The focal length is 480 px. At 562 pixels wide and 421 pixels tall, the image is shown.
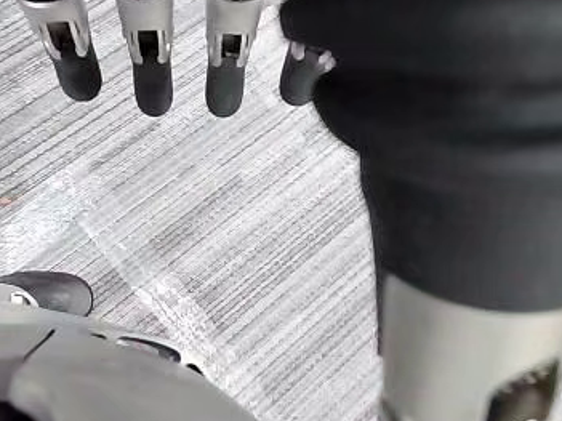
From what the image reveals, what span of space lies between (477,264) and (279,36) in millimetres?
632

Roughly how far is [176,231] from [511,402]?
1.679 ft

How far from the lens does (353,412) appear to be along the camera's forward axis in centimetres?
63.5

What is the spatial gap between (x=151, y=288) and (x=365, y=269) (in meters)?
0.29

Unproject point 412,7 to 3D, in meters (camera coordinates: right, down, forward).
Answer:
(0.013, -0.020, 0.052)

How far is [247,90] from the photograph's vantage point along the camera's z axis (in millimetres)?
621

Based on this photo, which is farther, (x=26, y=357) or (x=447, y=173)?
(x=26, y=357)

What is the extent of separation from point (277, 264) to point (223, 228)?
0.09 meters

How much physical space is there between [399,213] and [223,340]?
0.54 meters

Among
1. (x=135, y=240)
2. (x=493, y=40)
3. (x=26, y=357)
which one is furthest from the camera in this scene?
(x=135, y=240)

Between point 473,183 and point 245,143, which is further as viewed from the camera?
point 245,143

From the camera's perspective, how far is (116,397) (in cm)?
11.4

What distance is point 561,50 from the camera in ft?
0.16

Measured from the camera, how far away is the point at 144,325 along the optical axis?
537 mm

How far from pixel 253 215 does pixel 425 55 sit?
0.55m

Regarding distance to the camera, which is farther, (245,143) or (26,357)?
(245,143)

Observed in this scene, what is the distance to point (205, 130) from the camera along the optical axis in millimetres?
589

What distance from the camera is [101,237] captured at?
525mm

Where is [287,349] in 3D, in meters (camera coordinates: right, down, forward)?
(0.006, 0.174, 0.606)

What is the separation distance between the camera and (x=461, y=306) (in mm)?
67

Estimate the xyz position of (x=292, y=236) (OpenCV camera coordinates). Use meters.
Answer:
(0.012, 0.033, 0.625)

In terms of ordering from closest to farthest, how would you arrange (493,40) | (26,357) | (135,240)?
(493,40), (26,357), (135,240)

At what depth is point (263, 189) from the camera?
0.61 metres
